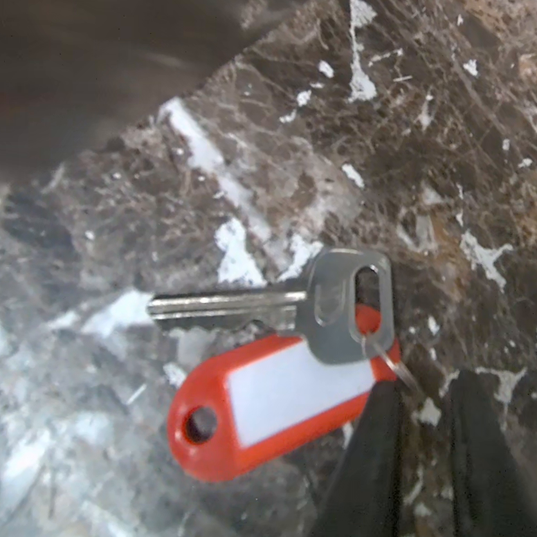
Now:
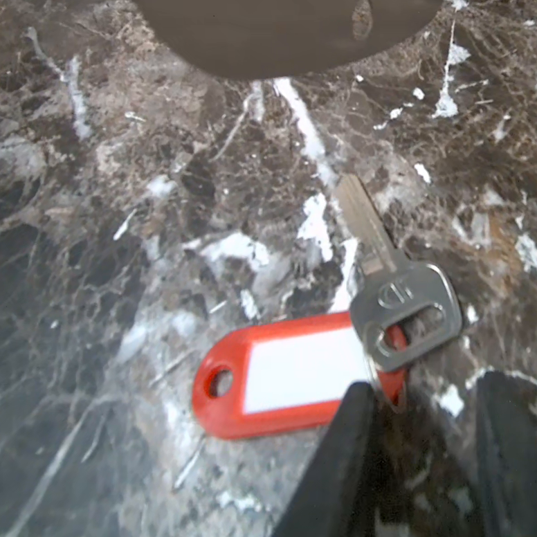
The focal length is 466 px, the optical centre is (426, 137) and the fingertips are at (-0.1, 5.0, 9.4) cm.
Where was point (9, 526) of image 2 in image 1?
out of view
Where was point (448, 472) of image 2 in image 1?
[438, 477]
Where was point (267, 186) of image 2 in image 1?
[154, 219]
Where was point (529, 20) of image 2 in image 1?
out of view
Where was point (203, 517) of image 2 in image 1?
out of view
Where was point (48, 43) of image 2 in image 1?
out of view
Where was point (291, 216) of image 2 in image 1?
[203, 256]
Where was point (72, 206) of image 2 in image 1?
out of view
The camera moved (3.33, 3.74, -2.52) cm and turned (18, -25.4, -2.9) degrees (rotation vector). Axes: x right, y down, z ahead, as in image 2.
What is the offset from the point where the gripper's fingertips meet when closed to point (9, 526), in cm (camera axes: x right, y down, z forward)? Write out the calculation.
Match in image 1: out of view, so can't triangulate
Depth ~ 9.6 cm
Right of the camera ~ -8.7 cm
Down from the camera ~ 7.6 cm
Offset = (right, down, depth) - fingertips = (-8.7, 7.6, 9.6) - (-0.1, 5.0, 9.4) = (-8.6, 2.6, 0.2) cm
Between the fingers? no
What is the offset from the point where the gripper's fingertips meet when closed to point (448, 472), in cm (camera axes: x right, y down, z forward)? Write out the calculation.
Match in image 1: (438, 477)
Lens distortion: small
Without the rotation = (438, 477) rotated by (-18, 25.4, 2.9) degrees = (685, 873)
Shift in y = 873 - 472 = 401 px
Pixels from centre = 873 - 137 = 736 px
Depth = (focal length * move down - pixels from centre * move ahead) / shift = (466 * 3.74 - 736 * (-2.52)) / 401 = (1742.84 - (-1854.72)) / 401 = 3597.56 / 401 = 9.0 cm
Right of the camera ~ 0.4 cm
Down from the camera ~ 6.0 cm
Offset = (right, down, depth) - fingertips = (0.4, 6.0, 9.0) - (-0.1, 5.0, 9.4) = (0.5, 1.0, -0.4) cm
Between the fingers? yes
